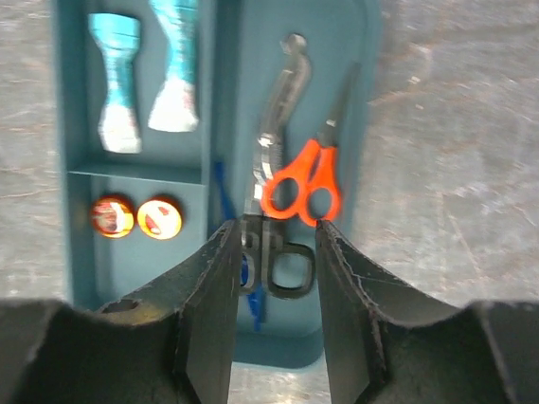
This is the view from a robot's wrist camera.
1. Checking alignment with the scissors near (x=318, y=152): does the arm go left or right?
Right.
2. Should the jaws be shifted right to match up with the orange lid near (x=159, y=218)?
No.
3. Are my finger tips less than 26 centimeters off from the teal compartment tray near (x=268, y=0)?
Yes.
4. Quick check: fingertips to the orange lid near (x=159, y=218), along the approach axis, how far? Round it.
2 inches.
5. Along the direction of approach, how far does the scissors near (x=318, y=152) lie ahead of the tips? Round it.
3 inches.
